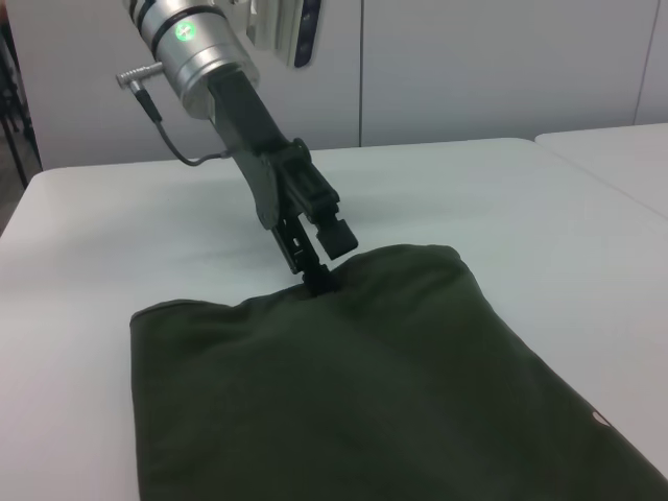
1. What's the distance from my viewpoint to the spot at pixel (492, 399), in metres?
0.347 m.
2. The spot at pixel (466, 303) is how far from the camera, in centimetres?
43.3 cm.
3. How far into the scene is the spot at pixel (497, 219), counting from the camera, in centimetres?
57.5 cm.
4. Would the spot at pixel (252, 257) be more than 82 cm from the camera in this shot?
Nope.
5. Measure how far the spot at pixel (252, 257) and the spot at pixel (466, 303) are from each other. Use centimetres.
17.8 cm.
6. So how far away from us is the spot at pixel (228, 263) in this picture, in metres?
0.500 m.
